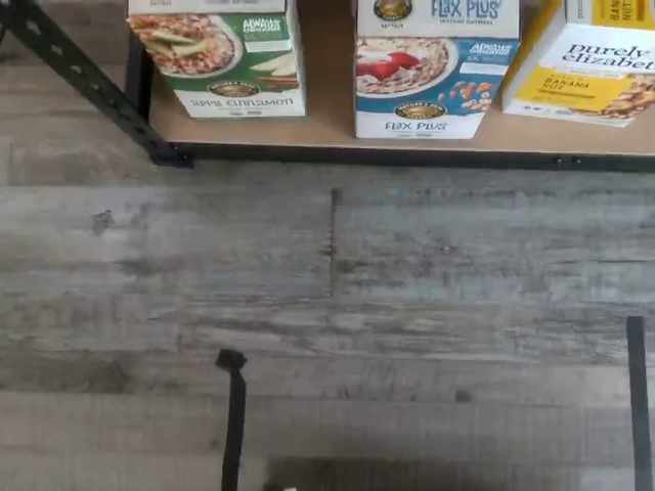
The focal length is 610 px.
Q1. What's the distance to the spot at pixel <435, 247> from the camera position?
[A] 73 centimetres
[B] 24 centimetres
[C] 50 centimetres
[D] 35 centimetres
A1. [A]

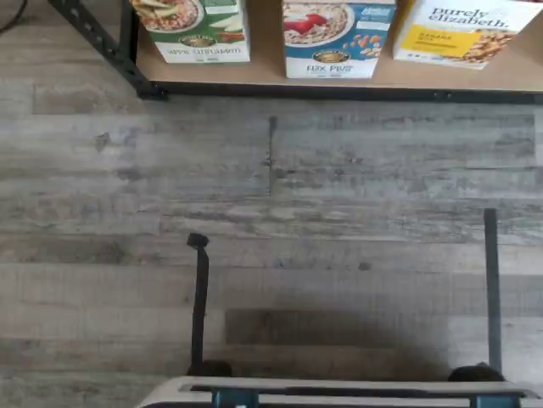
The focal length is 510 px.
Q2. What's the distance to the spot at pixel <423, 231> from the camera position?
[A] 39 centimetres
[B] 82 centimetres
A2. [B]

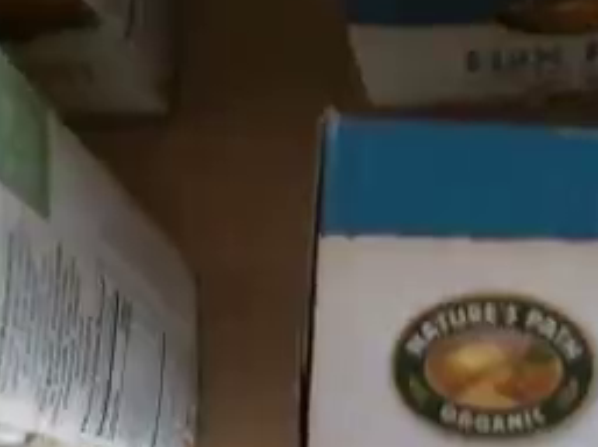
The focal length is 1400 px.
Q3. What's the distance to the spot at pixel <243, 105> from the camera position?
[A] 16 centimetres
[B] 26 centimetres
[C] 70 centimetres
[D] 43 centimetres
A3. [D]

